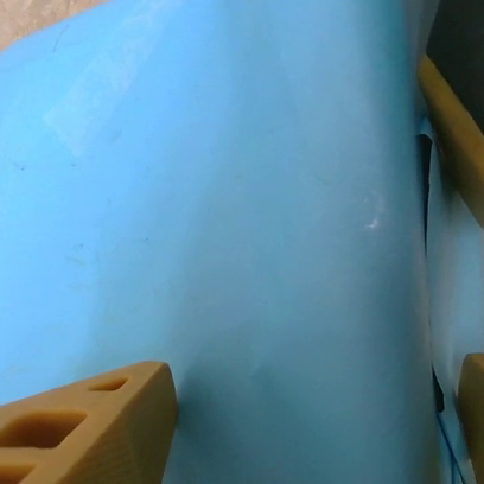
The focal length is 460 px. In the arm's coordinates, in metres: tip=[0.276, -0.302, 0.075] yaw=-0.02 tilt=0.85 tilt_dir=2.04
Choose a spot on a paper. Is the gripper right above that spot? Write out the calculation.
Paper: at (267, 223)
Where the gripper would land: (313, 376)
Error right in the picture ~ -0.005 m
Error up in the picture ~ 0.030 m
Picture right, in the arm's axes = (cos(yaw), sin(yaw)) = (cos(-0.02), sin(-0.02)) = (1.000, -0.020)
Picture up, in the arm's axes = (-sin(yaw), cos(yaw)) = (0.020, 1.000)
Move = error right * picture right + error up * picture up = -0.005 * (1.000, -0.020) + 0.030 * (0.020, 1.000) = (-0.004, 0.030) m
Target = tip + move = (0.276, -0.302) + (-0.004, 0.030) = (0.272, -0.272) m
Distance to move = sqrt((-0.004)**2 + 0.030**2) = 0.030 m
Lined up (within 0.02 m)? 0.030 >= 0.02, so no
